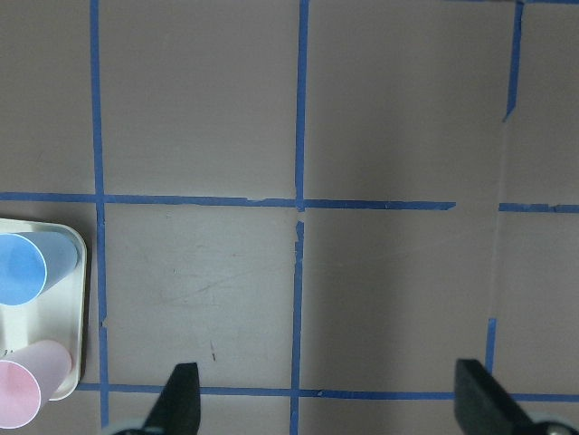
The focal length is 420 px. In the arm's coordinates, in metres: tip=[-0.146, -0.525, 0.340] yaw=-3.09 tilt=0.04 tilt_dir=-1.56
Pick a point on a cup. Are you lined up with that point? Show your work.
Cup: pixel (33, 372)
Spot straight below the gripper: (304, 246)
Offset right in the picture ≈ -0.294 m
Offset up in the picture ≈ -0.119 m
Picture right, in the arm's axes = (cos(yaw), sin(yaw)) = (cos(-3.09), sin(-3.09)) = (-0.999, -0.052)
Picture up, in the arm's axes = (-sin(yaw), cos(yaw)) = (0.052, -0.999)
Move = offset right × picture right + offset up × picture up = -0.294 × (-0.999, -0.052) + (-0.119) × (0.052, -0.999) = (0.288, 0.134) m
Goal = tip + move = (-0.146, -0.525) + (0.288, 0.134) = (0.142, -0.391) m
Length of the move = √(0.288² + 0.134²) = 0.318 m
Lined up (within 0.02 m)? 0.318 ≥ 0.02, so no
